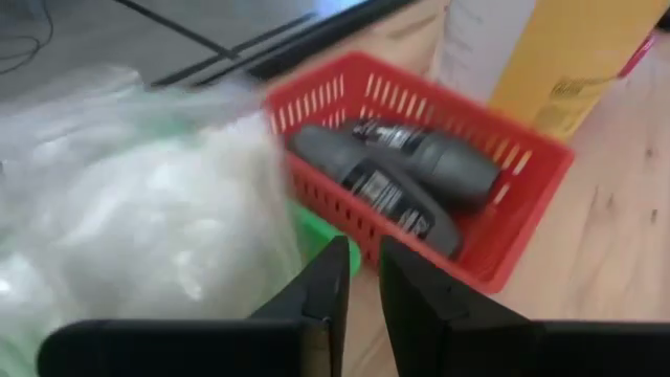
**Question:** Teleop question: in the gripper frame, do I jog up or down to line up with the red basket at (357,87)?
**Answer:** up

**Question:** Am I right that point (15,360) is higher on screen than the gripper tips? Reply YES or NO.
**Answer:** NO

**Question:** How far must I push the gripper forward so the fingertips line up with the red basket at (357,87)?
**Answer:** ~0.159 m

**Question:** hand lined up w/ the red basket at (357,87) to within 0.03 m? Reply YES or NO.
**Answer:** NO

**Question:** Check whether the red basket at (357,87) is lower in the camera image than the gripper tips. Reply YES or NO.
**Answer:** NO

